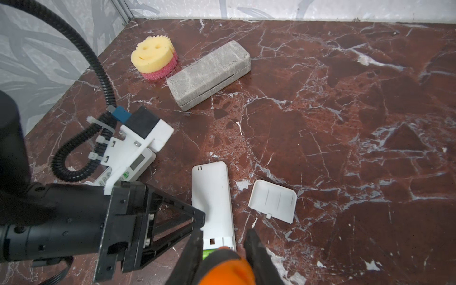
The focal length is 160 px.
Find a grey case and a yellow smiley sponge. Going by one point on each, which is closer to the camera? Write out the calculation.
Grey case: pixel (222, 66), depth ≈ 29.9 cm
Yellow smiley sponge: pixel (154, 55), depth ≈ 35.7 cm
Comparison: 29.9 < 35.7
Answer: grey case
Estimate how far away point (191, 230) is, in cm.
18.4
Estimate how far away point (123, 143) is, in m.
0.172
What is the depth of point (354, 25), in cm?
31.8
